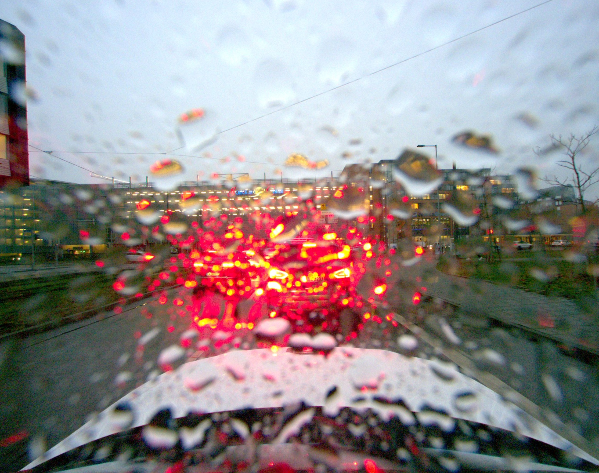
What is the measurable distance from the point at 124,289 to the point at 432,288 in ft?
36.5

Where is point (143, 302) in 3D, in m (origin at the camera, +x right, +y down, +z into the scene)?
(-4.66, 1.96, 7.81)

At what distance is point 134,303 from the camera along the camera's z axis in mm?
7629

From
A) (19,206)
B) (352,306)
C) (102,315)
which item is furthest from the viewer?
(19,206)

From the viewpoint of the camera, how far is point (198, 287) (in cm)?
1009

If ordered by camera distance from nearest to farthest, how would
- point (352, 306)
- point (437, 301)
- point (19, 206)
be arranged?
point (352, 306) → point (437, 301) → point (19, 206)

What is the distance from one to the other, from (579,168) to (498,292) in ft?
17.9

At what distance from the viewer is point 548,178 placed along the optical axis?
9658mm

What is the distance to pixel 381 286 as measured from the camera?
9.79m

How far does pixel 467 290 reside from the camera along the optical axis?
785 centimetres

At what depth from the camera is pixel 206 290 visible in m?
10.1

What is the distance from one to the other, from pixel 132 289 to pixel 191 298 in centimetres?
201

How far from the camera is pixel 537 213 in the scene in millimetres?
32392

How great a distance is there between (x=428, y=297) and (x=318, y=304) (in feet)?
14.9

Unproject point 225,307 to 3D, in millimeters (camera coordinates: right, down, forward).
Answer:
(-2931, 2777, 10210)

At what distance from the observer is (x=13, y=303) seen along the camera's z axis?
7617 mm

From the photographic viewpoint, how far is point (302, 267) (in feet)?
17.3

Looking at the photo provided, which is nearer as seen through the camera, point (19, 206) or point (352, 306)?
point (352, 306)

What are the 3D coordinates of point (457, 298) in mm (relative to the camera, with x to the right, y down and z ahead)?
(4308, 1677, 6951)

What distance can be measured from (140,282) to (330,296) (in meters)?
10.7

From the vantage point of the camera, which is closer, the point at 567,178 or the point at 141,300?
the point at 141,300

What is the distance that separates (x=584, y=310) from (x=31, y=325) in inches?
432
